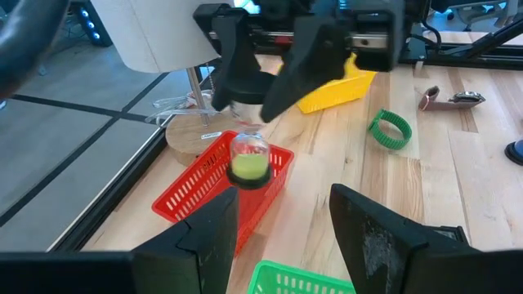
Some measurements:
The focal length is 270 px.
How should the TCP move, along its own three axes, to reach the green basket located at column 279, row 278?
right by 0.004 m, down by 0.140 m, forward by 0.092 m

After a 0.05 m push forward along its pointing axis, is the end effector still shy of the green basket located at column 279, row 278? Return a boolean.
true

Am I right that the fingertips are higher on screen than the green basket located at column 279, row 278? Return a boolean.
true

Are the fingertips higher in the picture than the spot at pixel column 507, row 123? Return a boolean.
false

